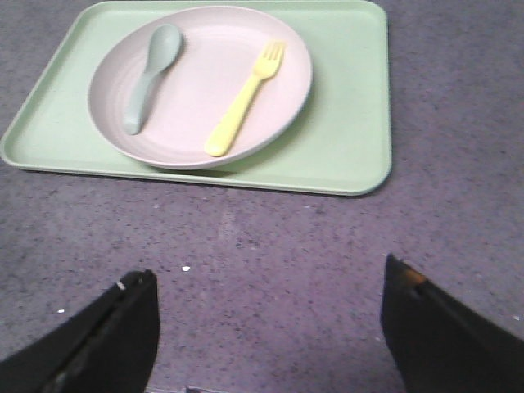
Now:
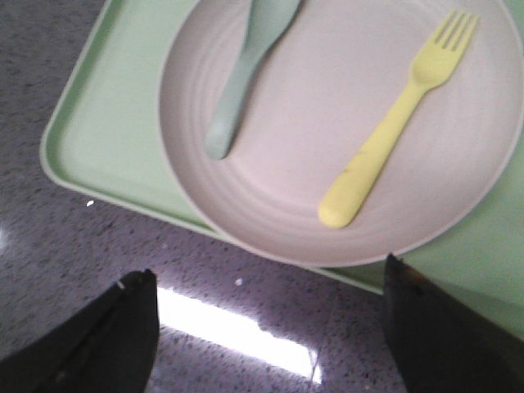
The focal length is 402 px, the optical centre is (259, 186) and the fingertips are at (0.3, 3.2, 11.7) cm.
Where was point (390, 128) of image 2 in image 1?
[243, 98]
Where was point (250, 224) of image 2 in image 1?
[160, 165]
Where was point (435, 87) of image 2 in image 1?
[268, 77]
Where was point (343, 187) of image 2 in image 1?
[218, 132]
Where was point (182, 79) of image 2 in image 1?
[104, 92]
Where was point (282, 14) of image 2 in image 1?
[170, 53]
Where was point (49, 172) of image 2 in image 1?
[8, 161]
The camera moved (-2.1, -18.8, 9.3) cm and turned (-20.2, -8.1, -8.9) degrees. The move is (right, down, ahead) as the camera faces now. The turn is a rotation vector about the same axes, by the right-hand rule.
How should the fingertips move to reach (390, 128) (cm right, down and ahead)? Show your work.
Match in image 1: (243, 98)
Lens distortion: small
With the camera's turn undone = (243, 98) rotated by (20.2, 8.1, 8.9) degrees = (331, -68)
Disparity in y = -68 − 128 = -196 px
Pixels from centre = -68 − 186 = -254 px
Depth = (focal length × move down − pixels from centre × move ahead) / disparity = (402 × (-18.8) − (-254) × 9.3) / (-196) = (-7557.6 − (-2362.2)) / (-196) = -5195.4 / (-196) = 26.5 cm
Right of the camera = (x − centre x) × depth / focal length = (390 − 259) × 26.5 / 402 = 8.6 cm
Down from the camera = (y − centre y) × depth / focal length = (128 − 186) × 26.5 / 402 = -3.8 cm
From the fingertips = (right, down, depth) − fingertips = (8.6, -3.8, 26.5) − (0.3, 3.2, 11.7) = (8.3, -7.0, 14.8) cm
Between the fingers? no
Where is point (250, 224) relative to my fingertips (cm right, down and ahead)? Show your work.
Match in image 1: (160, 165)
Lens distortion: small
With the camera's turn undone = (160, 165) rotated by (20.2, 8.1, 8.9) degrees = (229, 4)
Disparity in y = 4 − 224 = -220 px
Pixels from centre = 4 − 186 = -182 px
Depth = (focal length × move down − pixels from centre × move ahead) / disparity = (402 × (-18.8) − (-182) × 9.3) / (-220) = (-7557.6 − (-1692.6)) / (-220) = -5865 / (-220) = 26.7 cm
Right of the camera = (x − centre x) × depth / focal length = (250 − 259) × 26.7 / 402 = -0.6 cm
Down from the camera = (y − centre y) × depth / focal length = (224 − 186) × 26.7 / 402 = 2.5 cm
From the fingertips = (right, down, depth) − fingertips = (-0.6, 2.5, 26.7) − (0.3, 3.2, 11.7) = (-0.9, -0.7, 15.0) cm
Between the fingers? no
